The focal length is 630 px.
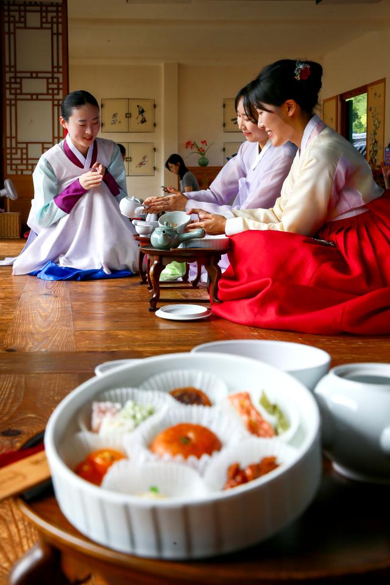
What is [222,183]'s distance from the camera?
434cm

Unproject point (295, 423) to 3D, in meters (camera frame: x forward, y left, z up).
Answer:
(0.60, -0.10, -0.12)

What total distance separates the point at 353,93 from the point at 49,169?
23.3ft

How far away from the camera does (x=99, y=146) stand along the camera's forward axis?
483 cm

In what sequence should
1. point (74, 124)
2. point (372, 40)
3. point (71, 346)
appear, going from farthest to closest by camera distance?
1. point (372, 40)
2. point (74, 124)
3. point (71, 346)

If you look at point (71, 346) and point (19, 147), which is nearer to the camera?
point (71, 346)

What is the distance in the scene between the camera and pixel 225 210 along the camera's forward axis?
3881 mm

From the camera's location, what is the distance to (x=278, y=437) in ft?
1.93

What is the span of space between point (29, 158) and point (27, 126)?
0.39 meters

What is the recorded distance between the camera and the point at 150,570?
48 centimetres

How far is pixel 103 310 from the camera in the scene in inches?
125

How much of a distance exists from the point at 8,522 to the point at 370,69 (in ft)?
32.0

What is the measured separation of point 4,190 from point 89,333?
5.67 m

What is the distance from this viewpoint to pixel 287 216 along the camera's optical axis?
2.85 metres

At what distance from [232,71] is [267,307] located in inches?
397

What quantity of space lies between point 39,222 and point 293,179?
7.76 feet

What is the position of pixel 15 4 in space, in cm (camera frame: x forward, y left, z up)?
(749, 215, 344)

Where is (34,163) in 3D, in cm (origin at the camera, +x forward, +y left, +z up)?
(798, 205, 165)

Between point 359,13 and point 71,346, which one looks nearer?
point 71,346

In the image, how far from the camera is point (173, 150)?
1189 centimetres

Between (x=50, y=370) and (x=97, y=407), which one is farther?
(x=50, y=370)

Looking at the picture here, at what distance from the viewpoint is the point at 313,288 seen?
2.66 meters

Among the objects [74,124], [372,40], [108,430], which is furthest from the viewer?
[372,40]
